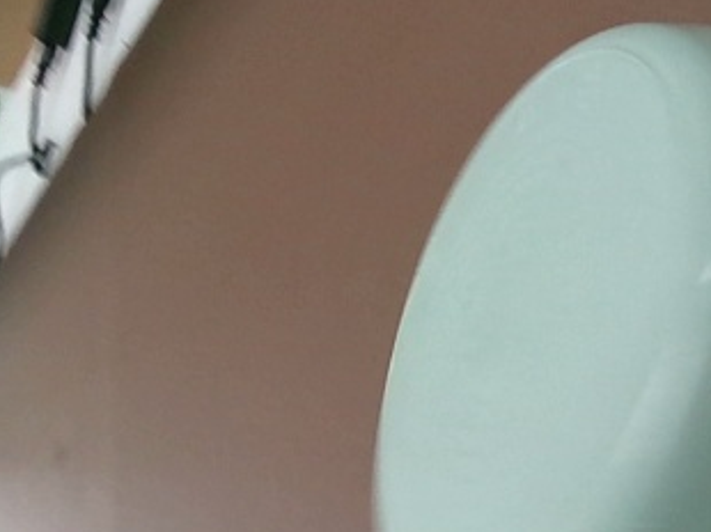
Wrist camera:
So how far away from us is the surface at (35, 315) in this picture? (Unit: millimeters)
789 mm.
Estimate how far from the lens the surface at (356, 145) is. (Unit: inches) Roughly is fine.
16 in.
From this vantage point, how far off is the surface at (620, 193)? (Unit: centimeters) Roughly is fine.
22 cm.
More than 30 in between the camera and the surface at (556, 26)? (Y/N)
N.
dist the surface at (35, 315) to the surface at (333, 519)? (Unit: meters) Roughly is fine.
0.50 m.
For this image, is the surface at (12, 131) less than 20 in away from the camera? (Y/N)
N.
